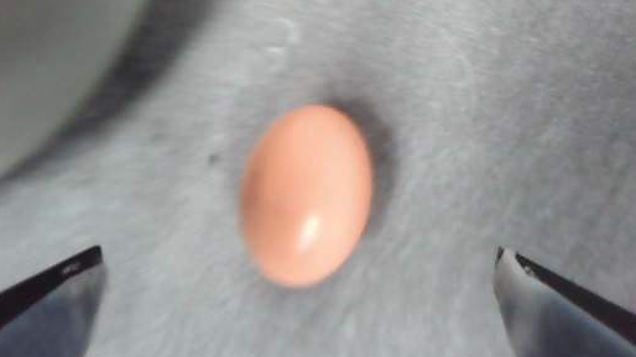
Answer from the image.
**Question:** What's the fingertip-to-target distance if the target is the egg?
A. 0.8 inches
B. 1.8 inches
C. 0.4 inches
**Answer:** B

